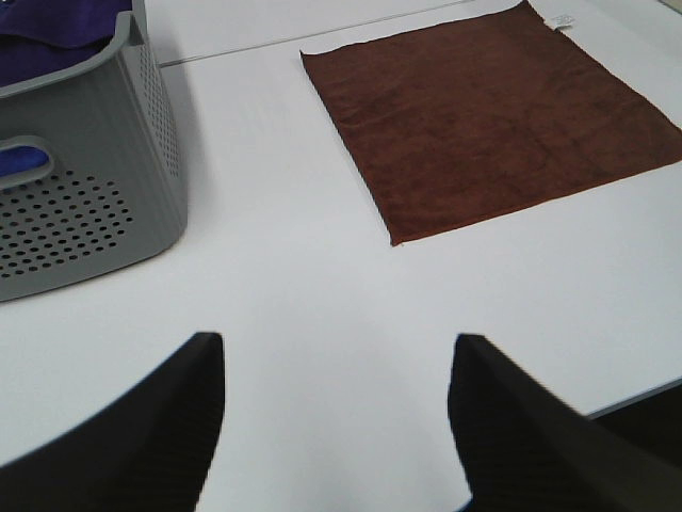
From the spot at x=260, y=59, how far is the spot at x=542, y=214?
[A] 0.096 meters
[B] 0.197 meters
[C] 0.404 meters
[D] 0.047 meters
C
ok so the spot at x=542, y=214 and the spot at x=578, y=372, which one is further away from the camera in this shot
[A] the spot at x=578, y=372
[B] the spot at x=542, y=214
B
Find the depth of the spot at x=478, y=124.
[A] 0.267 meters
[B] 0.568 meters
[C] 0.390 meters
B
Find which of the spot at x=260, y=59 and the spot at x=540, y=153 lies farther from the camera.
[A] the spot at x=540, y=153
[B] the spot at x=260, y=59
B
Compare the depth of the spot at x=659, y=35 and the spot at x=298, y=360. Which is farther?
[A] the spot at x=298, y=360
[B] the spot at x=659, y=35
B
